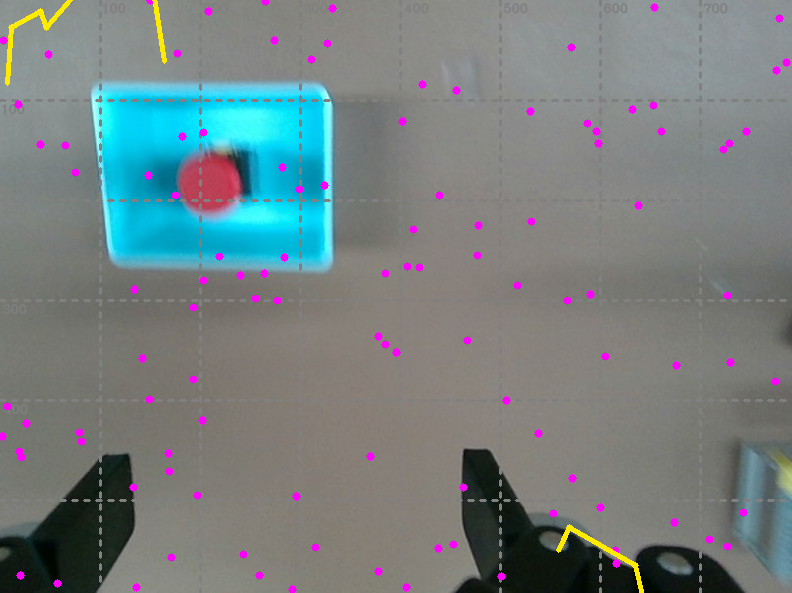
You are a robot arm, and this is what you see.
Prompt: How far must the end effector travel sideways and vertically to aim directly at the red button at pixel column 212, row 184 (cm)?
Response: 6.4 centimeters left; 8.8 centimeters up

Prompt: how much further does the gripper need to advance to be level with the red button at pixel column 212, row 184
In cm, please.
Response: 17.9 centimeters

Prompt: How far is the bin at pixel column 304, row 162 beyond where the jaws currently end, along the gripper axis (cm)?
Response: 25.2 centimeters

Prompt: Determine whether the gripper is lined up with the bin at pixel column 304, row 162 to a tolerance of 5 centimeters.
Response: no

